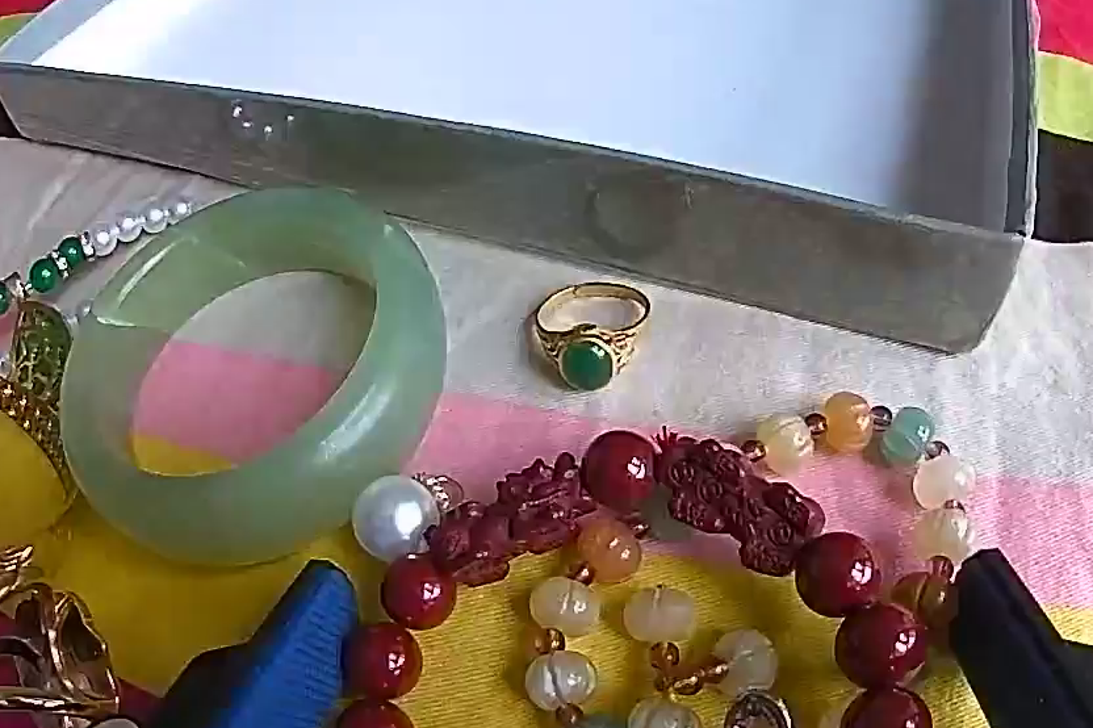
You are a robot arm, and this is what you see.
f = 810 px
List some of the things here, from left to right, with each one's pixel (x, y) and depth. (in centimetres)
green jade bangle: [266, 507], 11.3 cm
gold hollow ring: [586, 358], 13.9 cm
multicolored bead bracelet: [905, 439], 13.2 cm

